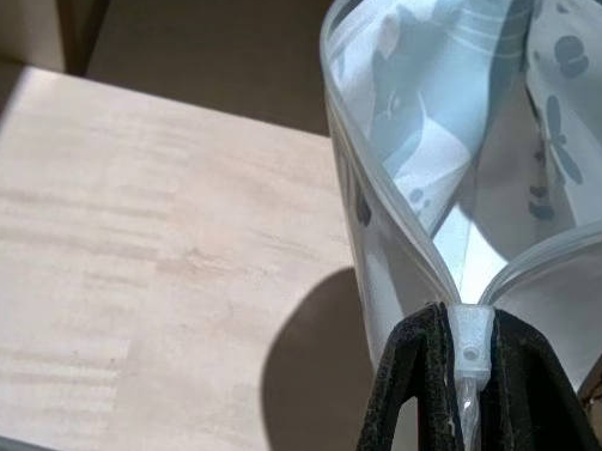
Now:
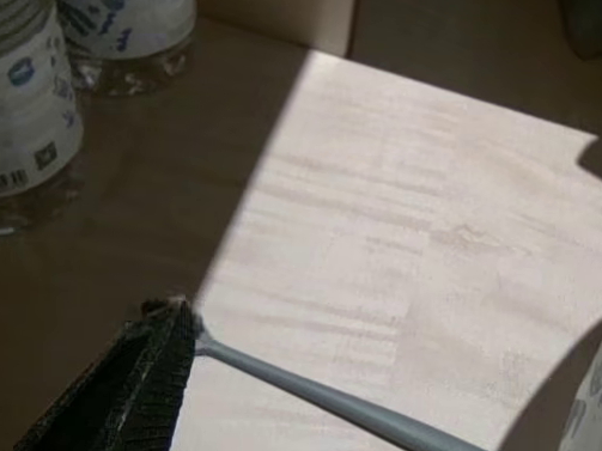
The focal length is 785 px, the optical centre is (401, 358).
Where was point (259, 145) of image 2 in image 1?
out of view
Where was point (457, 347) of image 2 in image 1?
[183, 383]
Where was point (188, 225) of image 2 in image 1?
out of view
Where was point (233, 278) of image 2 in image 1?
out of view
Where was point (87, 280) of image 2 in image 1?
out of view
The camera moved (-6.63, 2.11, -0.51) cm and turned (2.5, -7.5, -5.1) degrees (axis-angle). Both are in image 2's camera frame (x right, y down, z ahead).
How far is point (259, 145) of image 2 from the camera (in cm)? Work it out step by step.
In image 1: out of view, so can't triangulate
Estimated depth ~ 34.3 cm
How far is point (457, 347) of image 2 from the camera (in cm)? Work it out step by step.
In image 1: (183, 383)
Lens distortion: small
Corrected for the turn = (183, 383) rotated by (-2.5, 7.5, 5.1) degrees = (287, 402)
Parallax in x = 287 - 457 = -170 px
Pixels from centre = 287 - 401 = -114 px
Depth = (focal length * move right - pixels from centre * move ahead) / parallax = (785 * (-6.63) - (-114) * (-0.51)) / (-170) = (-5204.55 - 58.14) / (-170) = -5262.69 / (-170) = 31.0 cm
